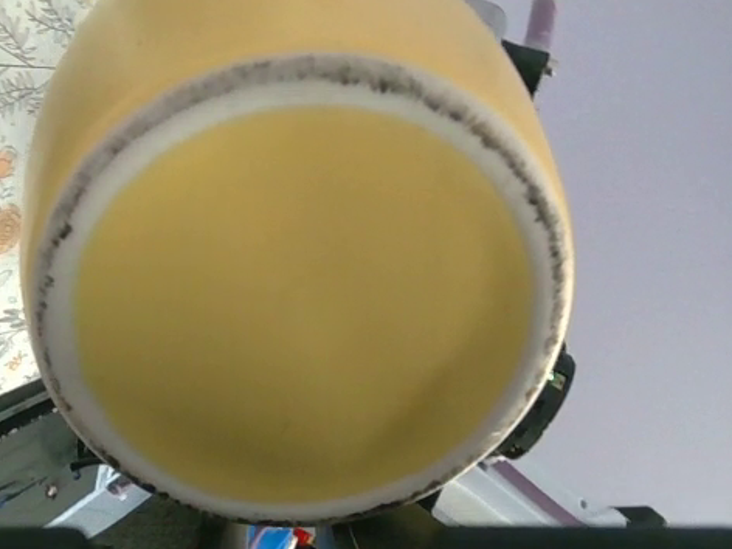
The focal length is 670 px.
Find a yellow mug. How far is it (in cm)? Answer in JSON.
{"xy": [298, 255], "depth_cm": 6.3}
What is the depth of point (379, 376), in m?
0.071
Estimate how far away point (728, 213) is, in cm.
67.5
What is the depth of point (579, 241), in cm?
73.5
